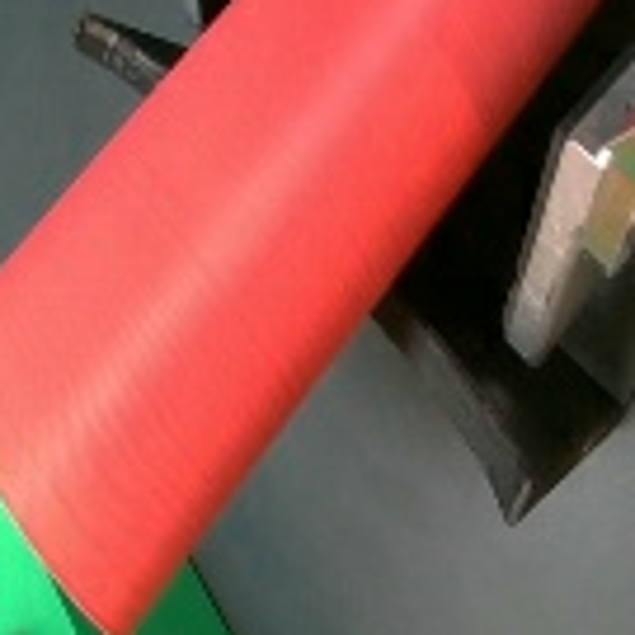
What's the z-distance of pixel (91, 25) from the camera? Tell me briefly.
The distance from the camera to pixel (91, 25) is 16.1 centimeters.

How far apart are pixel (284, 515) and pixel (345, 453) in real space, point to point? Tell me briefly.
The real-world distance between pixel (284, 515) and pixel (345, 453) is approximately 2.7 centimeters.

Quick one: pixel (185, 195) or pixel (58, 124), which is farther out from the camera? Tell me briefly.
Between pixel (58, 124) and pixel (185, 195), the more distant from the lens is pixel (58, 124).

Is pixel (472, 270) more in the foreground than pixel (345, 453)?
yes

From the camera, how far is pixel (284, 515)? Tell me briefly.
From the viewpoint of this photo, pixel (284, 515) is 22.8 centimeters away.

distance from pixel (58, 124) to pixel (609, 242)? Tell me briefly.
Pixel (609, 242) lies at a distance from pixel (58, 124) of about 22.6 centimeters.

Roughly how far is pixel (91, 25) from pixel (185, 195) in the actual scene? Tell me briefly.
A straight line from pixel (91, 25) to pixel (185, 195) would be 6.7 centimeters long.

